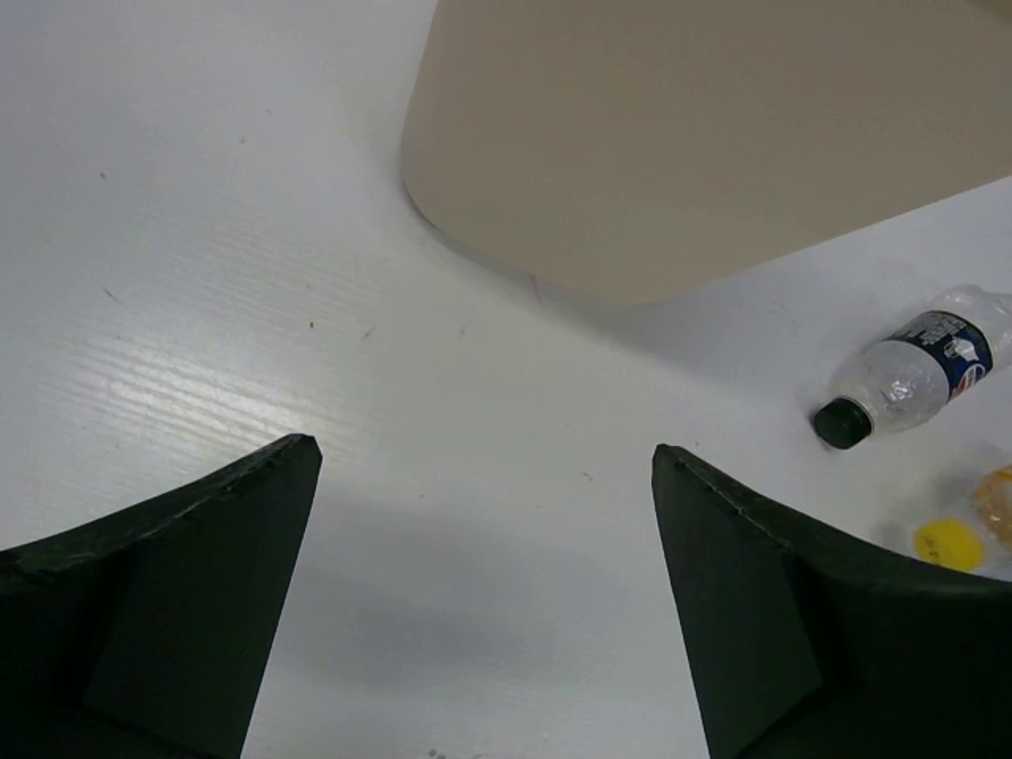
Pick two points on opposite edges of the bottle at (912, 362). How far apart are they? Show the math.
Actual size ≈ 5.3 cm
Edges: (893, 335), (943, 406)
Size in the image = √((943 − 893)² + (406 − 335)²) = 87 px
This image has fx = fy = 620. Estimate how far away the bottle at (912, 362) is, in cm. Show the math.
Distance = focal length × actual size / size in the image = 620 × 5.3 / 87 = 37.8 cm
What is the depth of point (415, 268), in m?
0.331
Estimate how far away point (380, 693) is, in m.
0.296
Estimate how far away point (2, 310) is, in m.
0.265
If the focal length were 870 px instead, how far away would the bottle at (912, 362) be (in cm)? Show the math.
Distance = focal length × actual size / size in the image = 870 × 5.3 / 87 = 53.0 cm
